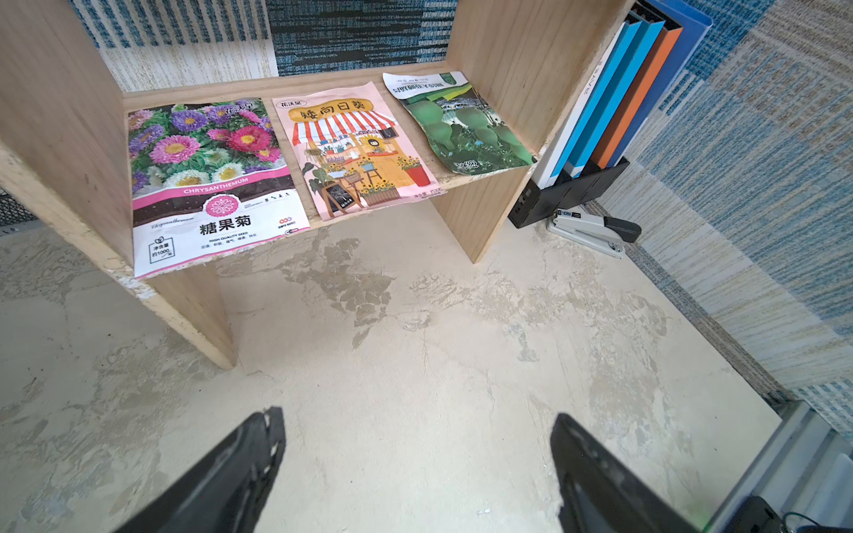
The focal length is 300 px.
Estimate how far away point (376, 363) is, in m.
0.396
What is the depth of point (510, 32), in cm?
32.0
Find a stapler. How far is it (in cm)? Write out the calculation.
Position in the image: (599, 232)
Edge pixels: (554, 214), (632, 242)
Span in the image = √((632 - 554)² + (242 - 214)²) = 83 px
Actual span ≈ 14.5 cm
Depth = focal length · actual span / span in the image = 300 · 14.5 / 83 = 52.4 cm
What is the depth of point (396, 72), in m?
0.371
